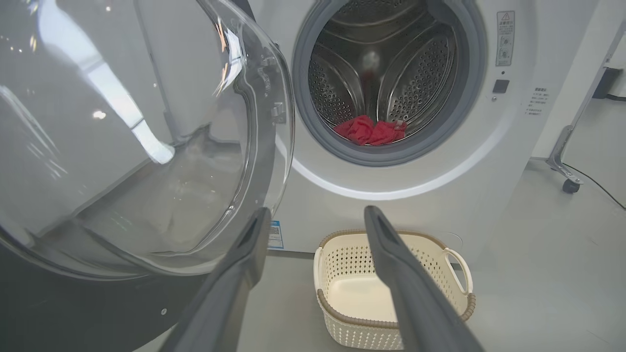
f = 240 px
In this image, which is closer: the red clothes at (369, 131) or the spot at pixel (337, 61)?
The red clothes at (369, 131)
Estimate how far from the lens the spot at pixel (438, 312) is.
0.061 m
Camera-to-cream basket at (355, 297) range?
0.544 m
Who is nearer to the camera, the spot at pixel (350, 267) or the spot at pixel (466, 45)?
The spot at pixel (466, 45)
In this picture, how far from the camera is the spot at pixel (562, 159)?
0.984 m
